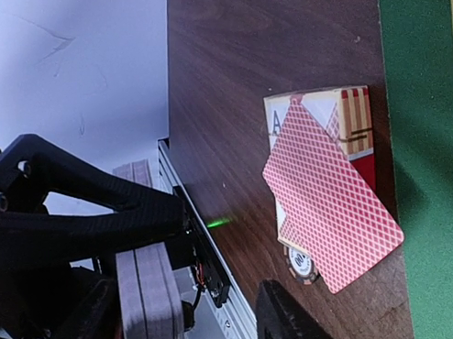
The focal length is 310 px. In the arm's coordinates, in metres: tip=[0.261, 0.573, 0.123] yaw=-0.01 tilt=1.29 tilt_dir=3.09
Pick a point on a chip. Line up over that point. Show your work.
Chip: at (301, 266)
Where the gripper would land: (368, 236)
Error right in the picture ≈ -0.054 m
Error up in the picture ≈ -0.075 m
Picture right, in the arm's axes = (cos(yaw), sin(yaw)) = (cos(-0.01), sin(-0.01)) = (1.000, -0.010)
Picture up, in the arm's axes = (-sin(yaw), cos(yaw)) = (0.010, 1.000)
Move = error right × picture right + error up × picture up = -0.054 × (1.000, -0.010) + (-0.075) × (0.010, 1.000) = (-0.055, -0.074) m
Goal = tip + move = (0.261, 0.573) + (-0.055, -0.074) = (0.206, 0.499) m
Length of the move = √((-0.055)² + (-0.074)²) = 0.092 m
Lined up to begin with (within 0.02 m)? 0.092 ≥ 0.02, so no
